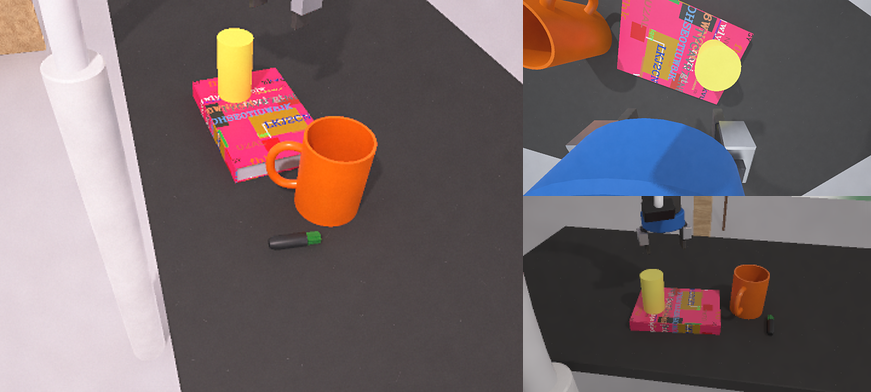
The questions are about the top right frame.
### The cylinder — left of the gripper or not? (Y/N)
N.

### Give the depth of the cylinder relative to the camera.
124 mm.

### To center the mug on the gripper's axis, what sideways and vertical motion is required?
Left 128 mm, up 67 mm.

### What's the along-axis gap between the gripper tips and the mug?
64 mm.

